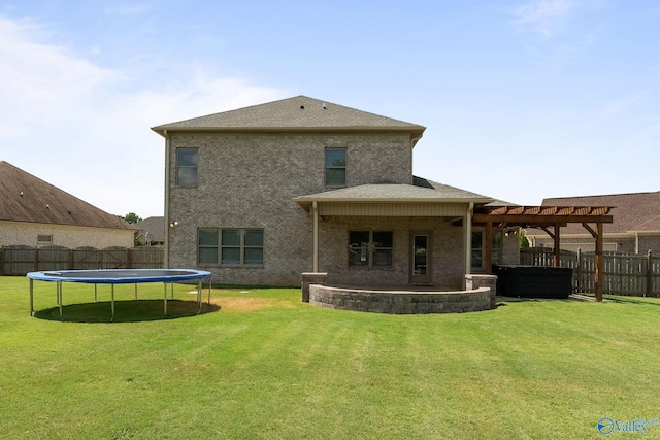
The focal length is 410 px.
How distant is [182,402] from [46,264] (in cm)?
2270

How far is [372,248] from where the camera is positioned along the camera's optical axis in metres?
15.8

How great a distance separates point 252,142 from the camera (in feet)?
53.3

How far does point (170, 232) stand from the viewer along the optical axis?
1645 centimetres

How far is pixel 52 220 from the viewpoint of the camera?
87.5ft

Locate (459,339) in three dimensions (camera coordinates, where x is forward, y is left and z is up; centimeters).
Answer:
(775, -245, -227)

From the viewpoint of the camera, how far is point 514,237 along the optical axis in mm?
16891

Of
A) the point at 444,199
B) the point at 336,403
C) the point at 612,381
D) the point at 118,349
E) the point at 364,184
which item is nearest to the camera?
the point at 336,403

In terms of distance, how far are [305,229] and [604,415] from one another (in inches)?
490

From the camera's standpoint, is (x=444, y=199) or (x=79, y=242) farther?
(x=79, y=242)

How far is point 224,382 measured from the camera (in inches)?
206

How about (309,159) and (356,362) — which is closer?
(356,362)

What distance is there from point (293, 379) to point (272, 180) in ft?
37.8

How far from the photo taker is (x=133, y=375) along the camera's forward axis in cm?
546

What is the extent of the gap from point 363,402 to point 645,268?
15.7m

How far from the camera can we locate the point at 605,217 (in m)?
13.1

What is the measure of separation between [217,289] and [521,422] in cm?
1218

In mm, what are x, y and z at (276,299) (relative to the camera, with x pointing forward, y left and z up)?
(12531, 1627, -2433)

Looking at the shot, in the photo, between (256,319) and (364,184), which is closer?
(256,319)

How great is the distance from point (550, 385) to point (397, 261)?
10.4 metres

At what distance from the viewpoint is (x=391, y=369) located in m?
5.88

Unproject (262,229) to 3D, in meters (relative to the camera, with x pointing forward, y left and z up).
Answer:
(16.19, 2.67, -0.37)

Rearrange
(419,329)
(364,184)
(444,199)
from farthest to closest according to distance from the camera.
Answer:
(364,184), (444,199), (419,329)
